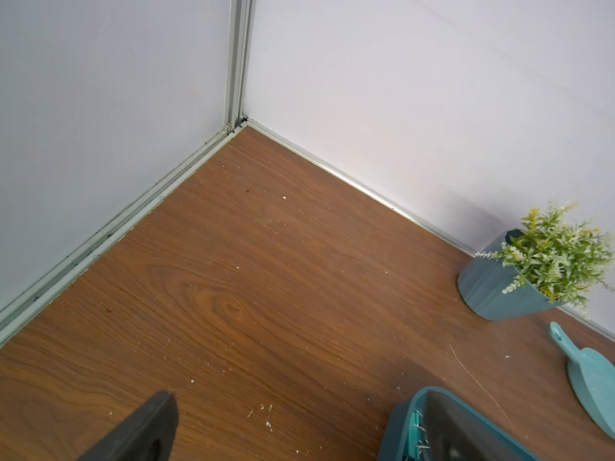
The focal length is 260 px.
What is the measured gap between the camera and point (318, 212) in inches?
20.55

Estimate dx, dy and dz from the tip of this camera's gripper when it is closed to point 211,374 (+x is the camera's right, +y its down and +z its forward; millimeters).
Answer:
(-115, 111, 214)

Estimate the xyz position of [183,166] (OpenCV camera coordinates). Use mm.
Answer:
(-234, -110, 482)

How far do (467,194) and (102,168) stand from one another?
64.6 centimetres

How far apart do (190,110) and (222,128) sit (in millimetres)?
119

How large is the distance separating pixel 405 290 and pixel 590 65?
15.45 inches

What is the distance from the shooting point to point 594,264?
0.39m

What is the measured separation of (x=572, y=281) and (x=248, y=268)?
19.03 inches

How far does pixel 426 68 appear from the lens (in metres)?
0.45

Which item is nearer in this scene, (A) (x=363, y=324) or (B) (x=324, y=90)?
(A) (x=363, y=324)

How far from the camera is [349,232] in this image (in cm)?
52.1

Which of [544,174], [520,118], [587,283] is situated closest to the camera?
[587,283]

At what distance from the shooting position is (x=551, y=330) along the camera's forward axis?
0.51 metres

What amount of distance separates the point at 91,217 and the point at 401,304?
0.51 meters

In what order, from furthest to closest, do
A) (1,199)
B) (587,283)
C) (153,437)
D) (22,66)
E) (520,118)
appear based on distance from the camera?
(520,118) → (587,283) → (1,199) → (22,66) → (153,437)

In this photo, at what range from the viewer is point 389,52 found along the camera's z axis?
458mm

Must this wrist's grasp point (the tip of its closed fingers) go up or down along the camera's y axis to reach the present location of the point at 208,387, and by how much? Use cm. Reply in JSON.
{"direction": "down", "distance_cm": 12.1}

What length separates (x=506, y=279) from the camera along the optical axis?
17.14 inches

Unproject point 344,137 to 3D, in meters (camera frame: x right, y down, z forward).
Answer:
(0.078, -0.184, 0.571)

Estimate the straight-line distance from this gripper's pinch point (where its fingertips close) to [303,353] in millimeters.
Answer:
287

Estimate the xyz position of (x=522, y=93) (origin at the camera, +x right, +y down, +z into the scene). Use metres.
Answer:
(0.333, -0.199, 0.431)

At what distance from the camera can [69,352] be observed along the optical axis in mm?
270

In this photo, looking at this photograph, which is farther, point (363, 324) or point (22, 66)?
point (363, 324)

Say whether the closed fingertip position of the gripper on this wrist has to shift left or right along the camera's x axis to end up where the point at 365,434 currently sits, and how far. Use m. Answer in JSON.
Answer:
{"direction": "right", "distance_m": 0.080}

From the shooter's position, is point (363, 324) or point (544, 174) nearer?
point (363, 324)

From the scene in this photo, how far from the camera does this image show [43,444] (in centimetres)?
22.6

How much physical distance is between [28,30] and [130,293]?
0.26 meters
